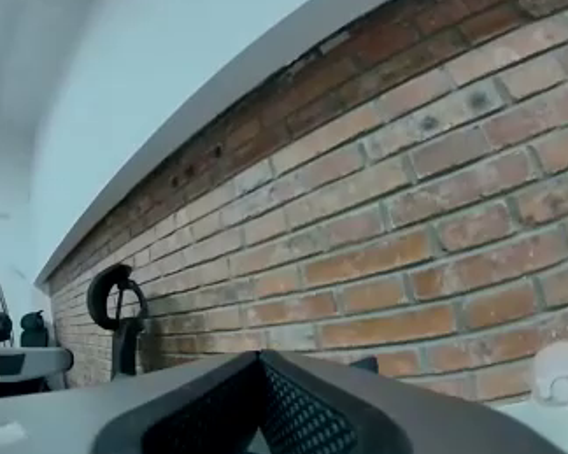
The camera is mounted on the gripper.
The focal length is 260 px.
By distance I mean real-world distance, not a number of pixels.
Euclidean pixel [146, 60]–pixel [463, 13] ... 0.77m
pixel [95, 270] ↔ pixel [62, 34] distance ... 1.79m
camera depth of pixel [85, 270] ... 1.22m
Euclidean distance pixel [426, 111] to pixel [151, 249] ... 0.83m
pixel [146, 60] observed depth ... 0.62m
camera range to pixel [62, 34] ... 1.29m
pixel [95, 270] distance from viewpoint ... 1.12m
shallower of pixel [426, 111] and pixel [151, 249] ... Pixel [426, 111]
